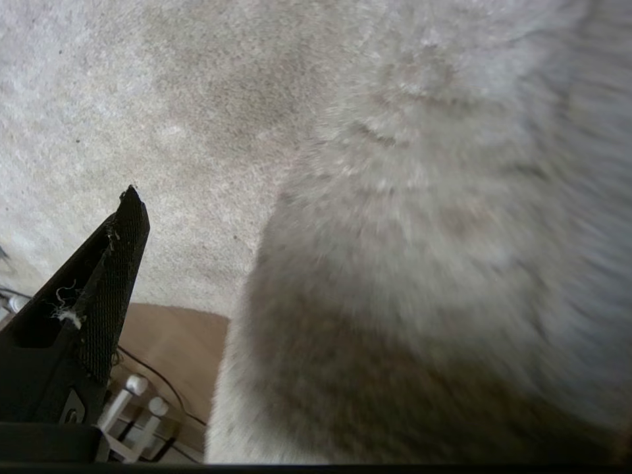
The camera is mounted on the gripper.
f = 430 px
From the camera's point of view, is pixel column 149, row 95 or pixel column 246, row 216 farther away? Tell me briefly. Pixel column 246, row 216 is the farther one.
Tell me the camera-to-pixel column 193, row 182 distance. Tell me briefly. Around 350 millimeters.
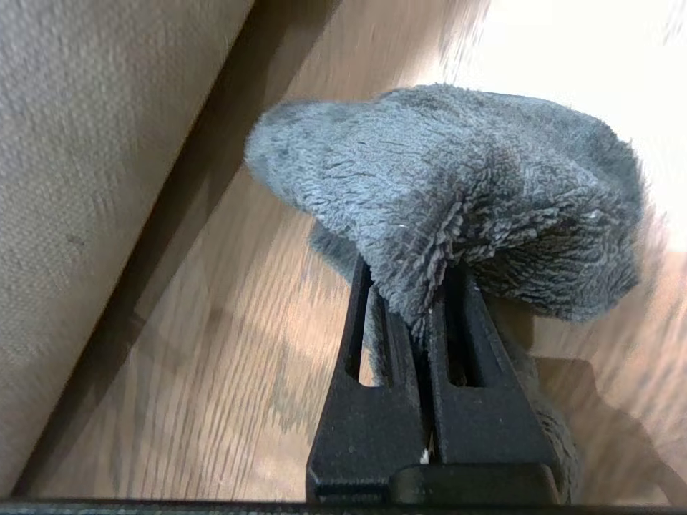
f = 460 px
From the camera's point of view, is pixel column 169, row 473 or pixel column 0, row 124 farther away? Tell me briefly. Pixel column 169, row 473 is the farther one.
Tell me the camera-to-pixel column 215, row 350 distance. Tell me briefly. Around 253 millimeters.
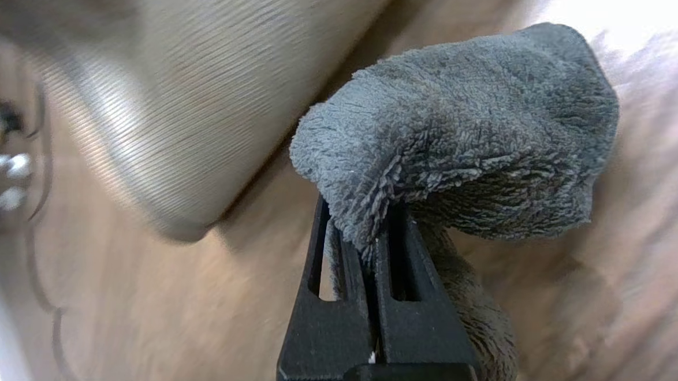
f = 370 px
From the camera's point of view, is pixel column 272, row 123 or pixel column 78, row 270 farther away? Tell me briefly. Pixel column 78, row 270 is the farther one.
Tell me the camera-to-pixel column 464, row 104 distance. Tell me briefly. Around 113 millimeters.
